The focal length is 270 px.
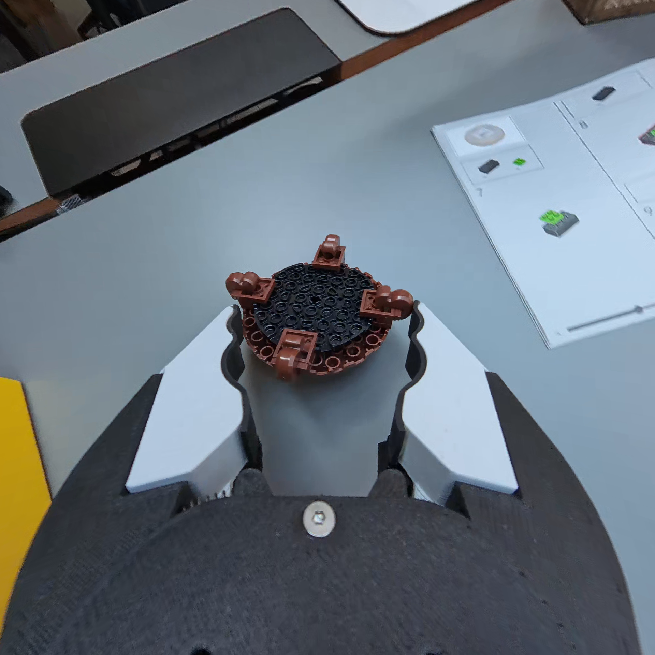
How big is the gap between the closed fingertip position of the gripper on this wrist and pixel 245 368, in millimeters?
61

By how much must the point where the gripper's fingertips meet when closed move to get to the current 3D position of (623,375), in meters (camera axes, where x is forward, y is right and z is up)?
(0.001, 0.166, -0.041)

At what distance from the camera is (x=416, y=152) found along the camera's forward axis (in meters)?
0.20

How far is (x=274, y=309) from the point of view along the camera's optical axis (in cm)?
14.0

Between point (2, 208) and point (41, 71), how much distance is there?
14.7cm

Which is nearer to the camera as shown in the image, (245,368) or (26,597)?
(26,597)

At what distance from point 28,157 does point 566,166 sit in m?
0.40

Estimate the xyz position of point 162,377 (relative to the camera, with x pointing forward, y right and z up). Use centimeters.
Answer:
(8.7, -5.2, -1.6)

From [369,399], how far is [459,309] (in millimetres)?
78

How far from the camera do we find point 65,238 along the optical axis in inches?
7.50

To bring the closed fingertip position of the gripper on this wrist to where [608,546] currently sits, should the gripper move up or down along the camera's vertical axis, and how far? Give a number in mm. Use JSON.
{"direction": "down", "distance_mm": 54}

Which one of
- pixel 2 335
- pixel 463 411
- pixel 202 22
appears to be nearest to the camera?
pixel 463 411

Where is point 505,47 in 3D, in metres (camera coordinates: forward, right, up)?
(0.233, 0.150, 0.237)

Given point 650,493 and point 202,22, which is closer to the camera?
point 650,493

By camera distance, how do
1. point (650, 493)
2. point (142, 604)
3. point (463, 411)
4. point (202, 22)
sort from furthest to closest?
1. point (202, 22)
2. point (650, 493)
3. point (463, 411)
4. point (142, 604)

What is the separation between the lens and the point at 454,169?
19.8 centimetres

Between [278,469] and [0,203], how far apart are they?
0.27 m

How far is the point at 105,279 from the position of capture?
18.0 centimetres

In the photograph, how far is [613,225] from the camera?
180 millimetres

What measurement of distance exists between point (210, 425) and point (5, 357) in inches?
7.49

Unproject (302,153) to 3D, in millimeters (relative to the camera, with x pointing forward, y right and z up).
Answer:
(207, -19, 132)

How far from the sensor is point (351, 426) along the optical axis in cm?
15.0

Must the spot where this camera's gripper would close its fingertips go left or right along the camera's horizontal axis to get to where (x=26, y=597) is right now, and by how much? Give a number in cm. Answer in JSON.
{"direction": "left", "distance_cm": 4.8}

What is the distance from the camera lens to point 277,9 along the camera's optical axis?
257 mm

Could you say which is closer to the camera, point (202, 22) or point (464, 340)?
point (464, 340)

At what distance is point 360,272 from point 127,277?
15.3cm

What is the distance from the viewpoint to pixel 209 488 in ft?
0.22
